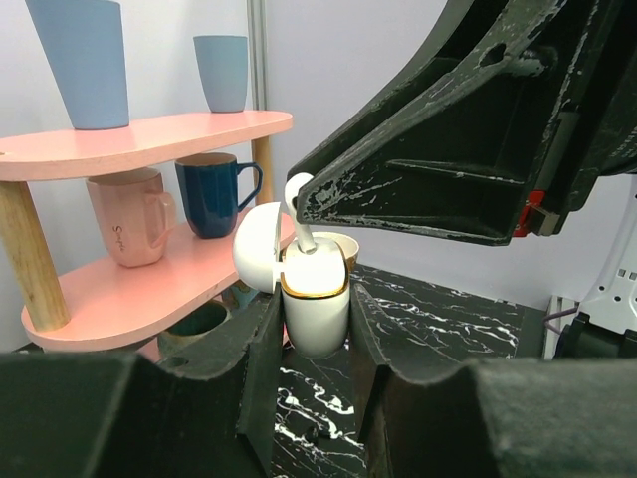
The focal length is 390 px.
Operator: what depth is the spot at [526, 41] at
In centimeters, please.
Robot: 11.2 centimeters.
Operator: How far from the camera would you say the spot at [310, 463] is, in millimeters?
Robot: 455 millimeters.
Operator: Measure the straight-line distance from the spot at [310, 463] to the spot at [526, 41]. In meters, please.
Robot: 0.475 meters.
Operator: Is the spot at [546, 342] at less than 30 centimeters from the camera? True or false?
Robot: False.
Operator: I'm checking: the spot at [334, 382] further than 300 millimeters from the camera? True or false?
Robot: True.
